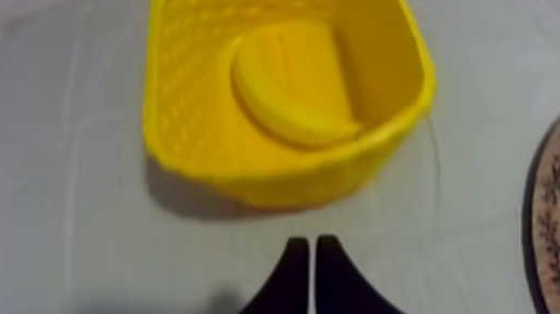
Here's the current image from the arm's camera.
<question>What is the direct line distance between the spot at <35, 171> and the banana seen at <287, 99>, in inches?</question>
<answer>11.5</answer>
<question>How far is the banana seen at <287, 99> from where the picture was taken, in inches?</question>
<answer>15.2</answer>
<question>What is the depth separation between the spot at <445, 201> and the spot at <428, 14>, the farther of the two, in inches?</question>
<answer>4.0</answer>
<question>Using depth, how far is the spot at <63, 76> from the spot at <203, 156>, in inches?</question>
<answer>10.7</answer>
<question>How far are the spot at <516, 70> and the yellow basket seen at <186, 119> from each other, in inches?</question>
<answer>13.1</answer>
